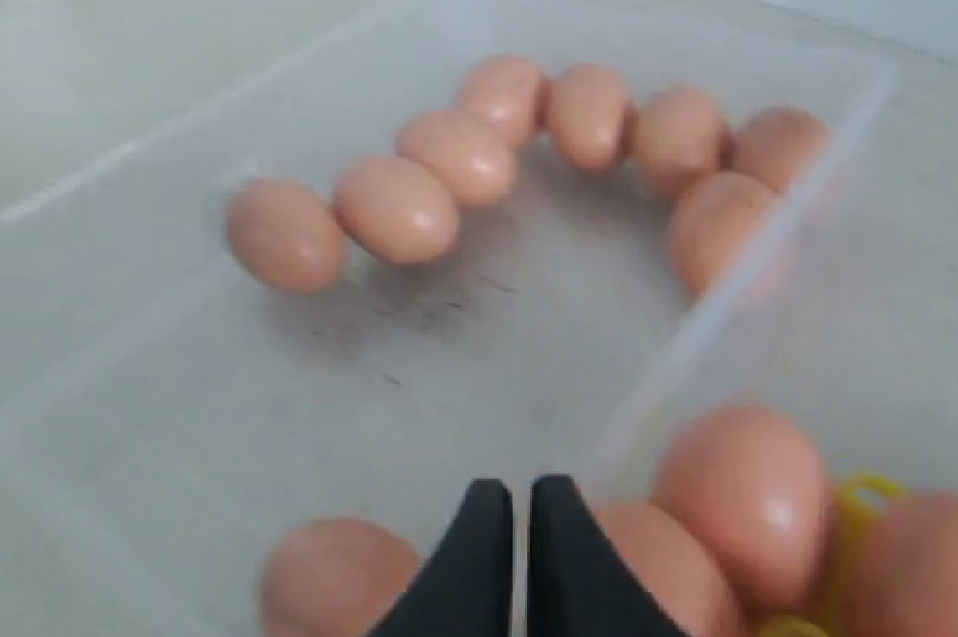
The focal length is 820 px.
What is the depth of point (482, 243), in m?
0.372
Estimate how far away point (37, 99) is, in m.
0.549
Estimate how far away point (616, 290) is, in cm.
33.8
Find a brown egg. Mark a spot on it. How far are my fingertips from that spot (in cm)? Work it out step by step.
Where the fingertips would meet: at (520, 534), depth ≈ 12.0 cm
Brown egg: at (286, 237), depth ≈ 31.7 cm
Forward = object depth - fingertip depth = 31.7 - 12.0 = 19.7 cm
Right of the fingertips ≈ -9.0 cm
Down from the fingertips ≈ -6.2 cm
Straight-line distance = √(forward² + right² + down²) = √(19.7² + (-9.0)² + (-6.2)²) = 22.5 cm
